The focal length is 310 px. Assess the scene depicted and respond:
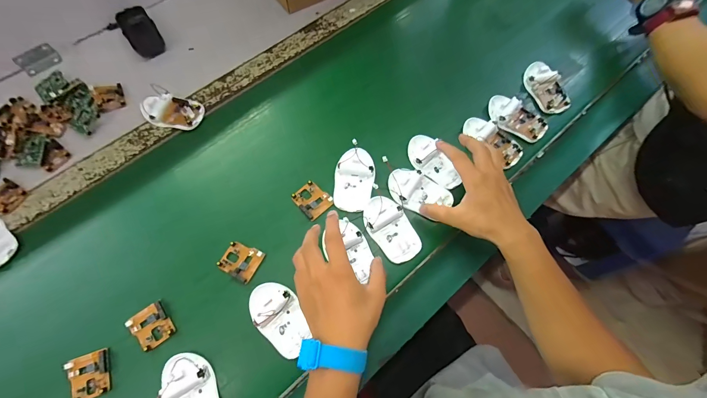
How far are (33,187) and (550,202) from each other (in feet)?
3.532

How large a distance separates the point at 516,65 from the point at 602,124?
17.6cm

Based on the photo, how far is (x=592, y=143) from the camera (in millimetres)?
493

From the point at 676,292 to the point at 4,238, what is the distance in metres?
1.686

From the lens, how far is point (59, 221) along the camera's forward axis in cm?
44.6

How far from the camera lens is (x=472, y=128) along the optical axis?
49.3 centimetres

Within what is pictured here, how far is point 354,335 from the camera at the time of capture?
303 mm

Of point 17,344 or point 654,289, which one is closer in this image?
point 17,344

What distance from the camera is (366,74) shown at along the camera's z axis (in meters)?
0.694

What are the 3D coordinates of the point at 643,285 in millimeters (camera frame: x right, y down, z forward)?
(1044, 311, 1122)

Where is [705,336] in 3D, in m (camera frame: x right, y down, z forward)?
(1.208, 0.470, 1.070)

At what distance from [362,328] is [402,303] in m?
0.130

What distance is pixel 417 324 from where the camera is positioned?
41.1cm

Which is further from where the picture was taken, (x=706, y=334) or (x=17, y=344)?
(x=706, y=334)

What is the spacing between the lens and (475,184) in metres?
0.385

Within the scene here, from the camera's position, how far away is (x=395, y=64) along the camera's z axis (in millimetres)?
678

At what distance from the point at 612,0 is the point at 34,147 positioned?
105.3 cm

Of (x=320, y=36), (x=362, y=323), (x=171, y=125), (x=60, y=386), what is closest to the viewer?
(x=362, y=323)

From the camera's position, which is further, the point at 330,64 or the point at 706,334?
the point at 706,334

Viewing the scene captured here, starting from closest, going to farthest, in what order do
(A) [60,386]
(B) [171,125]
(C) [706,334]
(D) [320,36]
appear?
(A) [60,386]
(B) [171,125]
(D) [320,36]
(C) [706,334]

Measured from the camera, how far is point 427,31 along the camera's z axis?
2.146ft

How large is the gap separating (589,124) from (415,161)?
1.013ft

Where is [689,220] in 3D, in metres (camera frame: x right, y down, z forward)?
(0.670, 0.043, 0.621)
